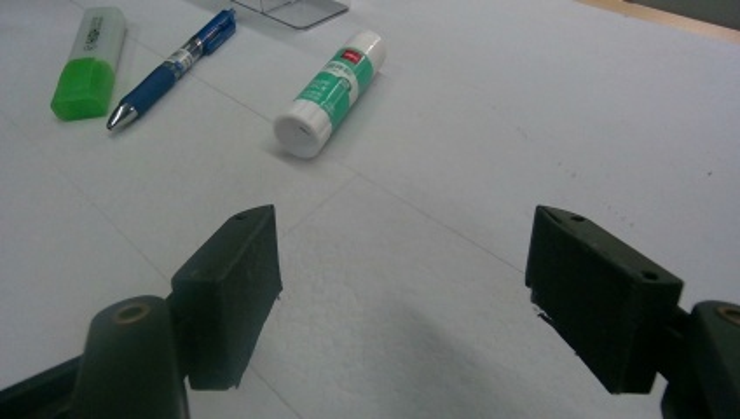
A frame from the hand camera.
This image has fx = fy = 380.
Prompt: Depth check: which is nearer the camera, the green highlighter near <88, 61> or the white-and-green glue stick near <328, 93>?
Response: white-and-green glue stick

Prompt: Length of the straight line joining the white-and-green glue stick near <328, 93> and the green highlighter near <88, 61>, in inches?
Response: 6

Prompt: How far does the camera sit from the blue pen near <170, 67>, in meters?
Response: 0.23

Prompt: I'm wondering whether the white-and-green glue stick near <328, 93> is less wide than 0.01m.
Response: no

